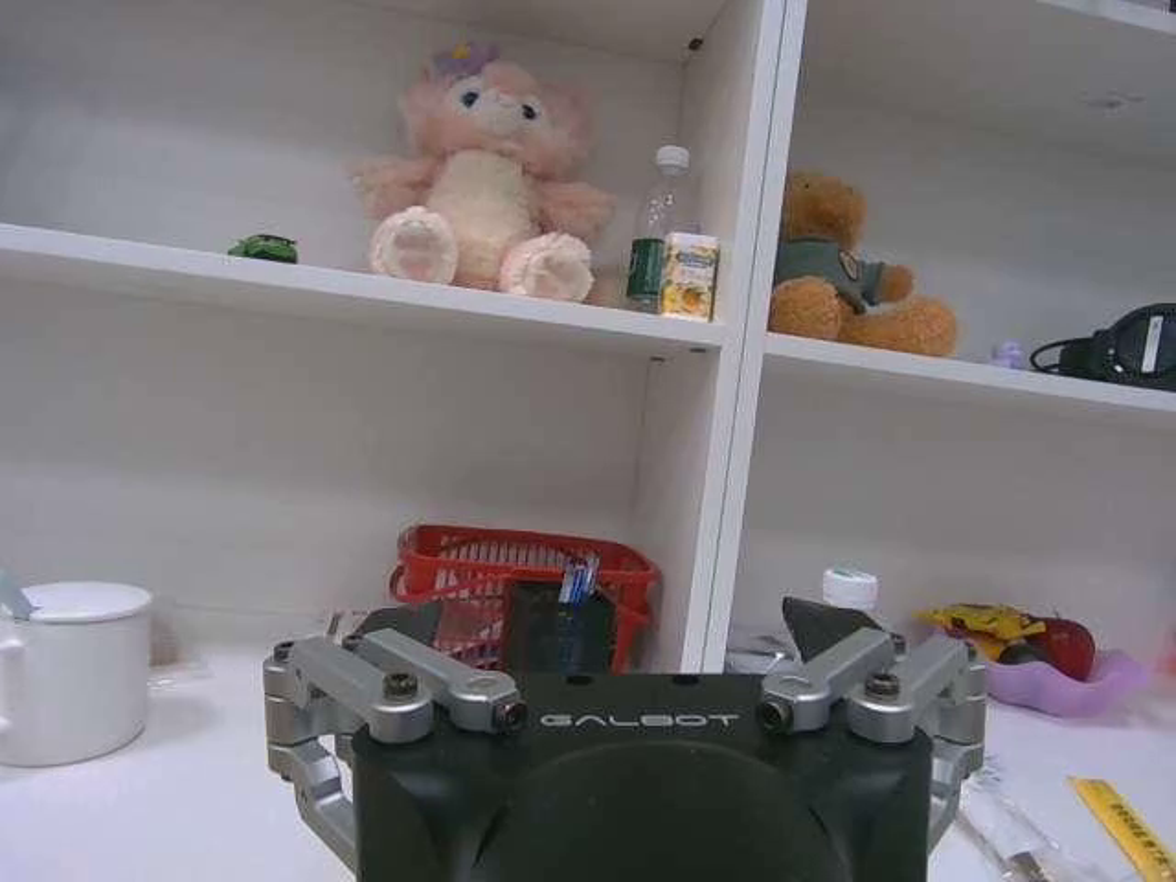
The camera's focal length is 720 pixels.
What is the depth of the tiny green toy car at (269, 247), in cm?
56.0
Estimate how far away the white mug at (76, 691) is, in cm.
47.6
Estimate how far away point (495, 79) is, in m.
0.684
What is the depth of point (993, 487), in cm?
92.5
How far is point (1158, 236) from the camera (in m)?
0.944
